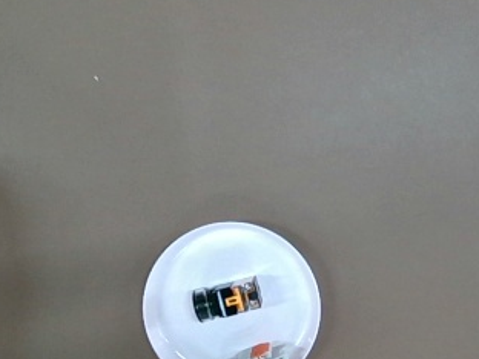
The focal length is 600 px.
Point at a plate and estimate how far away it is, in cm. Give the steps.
Pixel: (217, 253)
Edges: (143, 309), (320, 309)
Apparent span = 320 - 143 = 177 px
True span ≈ 18.4 cm
Depth = focal length × true span / apparent span = 600 × 18.4 / 177 = 62.4 cm
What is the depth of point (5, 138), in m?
0.613
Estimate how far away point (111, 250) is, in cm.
62.7
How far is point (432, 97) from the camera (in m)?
0.613
